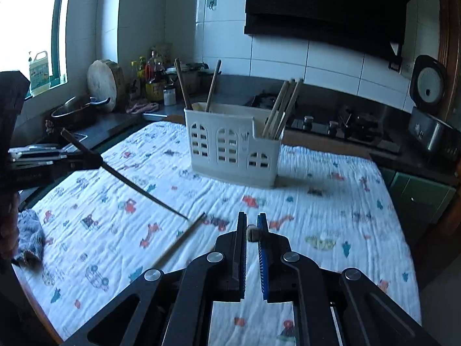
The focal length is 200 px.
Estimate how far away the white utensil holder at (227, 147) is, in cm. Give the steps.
Actual size ≈ 15.8 cm
Edge pixels: (226, 181), (235, 105)
Apparent size = √((235 − 226)² + (181 − 105)²) = 77 px
Distance = focal length × actual size / apparent size = 200 × 15.8 / 77 = 41.0 cm
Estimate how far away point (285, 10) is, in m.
0.791
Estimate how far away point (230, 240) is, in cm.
9.3
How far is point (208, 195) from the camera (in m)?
0.374
